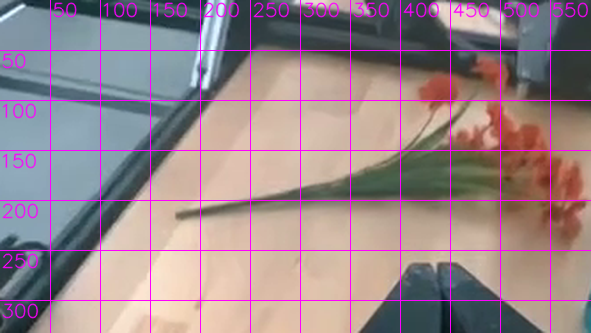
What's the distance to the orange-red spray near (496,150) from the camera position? 460 mm
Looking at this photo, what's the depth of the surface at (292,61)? 629 mm
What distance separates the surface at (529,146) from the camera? 455 mm
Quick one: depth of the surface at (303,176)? 482 mm
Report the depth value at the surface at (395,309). 82 mm
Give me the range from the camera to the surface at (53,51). 2278 mm
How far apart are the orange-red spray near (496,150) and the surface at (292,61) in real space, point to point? 256 mm
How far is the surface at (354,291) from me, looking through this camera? 387 mm
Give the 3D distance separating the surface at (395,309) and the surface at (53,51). 2411 mm
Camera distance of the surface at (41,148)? 1827 mm
